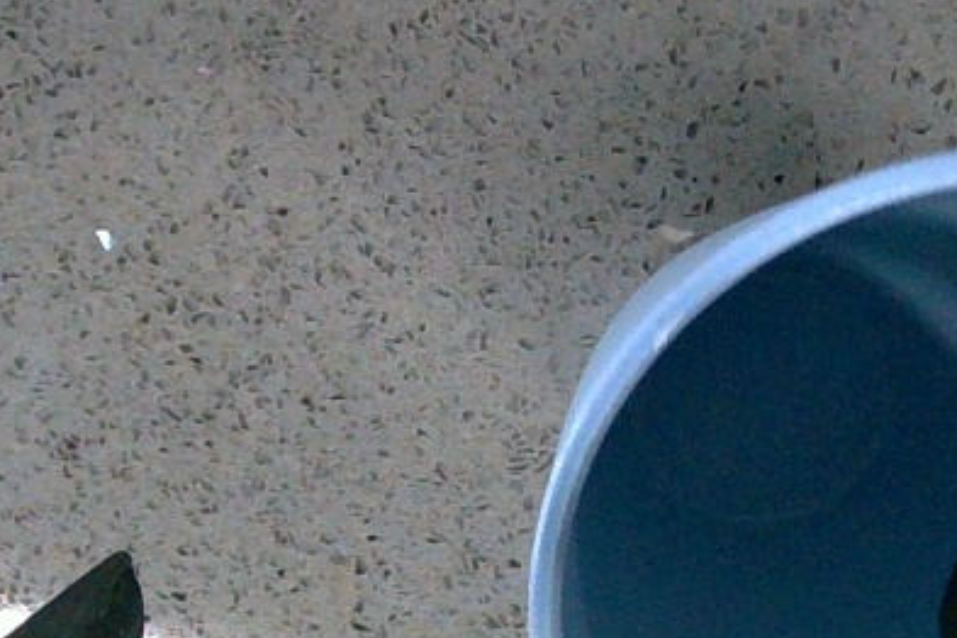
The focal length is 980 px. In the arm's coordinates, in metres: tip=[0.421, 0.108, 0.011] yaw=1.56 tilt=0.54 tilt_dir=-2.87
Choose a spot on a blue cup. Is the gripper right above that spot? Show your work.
Blue cup: pixel (943, 356)
Spot straight below the gripper: (526, 588)
Offset right in the image ≈ 0.066 m
Offset up in the image ≈ 0.028 m
Image right, in the arm's axes = (cos(yaw), sin(yaw)) = (cos(1.56), sin(1.56)) = (0.011, 1.000)
Image up, in the arm's axes = (-sin(yaw), cos(yaw)) = (-1.000, 0.011)
Move = offset right × image right + offset up × image up = 0.066 × (0.011, 1.000) + 0.028 × (-1.000, 0.011) = (-0.027, 0.066) m
Goal = tip + move = (0.421, 0.108) + (-0.027, 0.066) = (0.394, 0.174) m
Length of the move = √((-0.027)² + 0.066²) = 0.071 m
Lined up (within 0.02 m)? 0.071 ≥ 0.02, so no
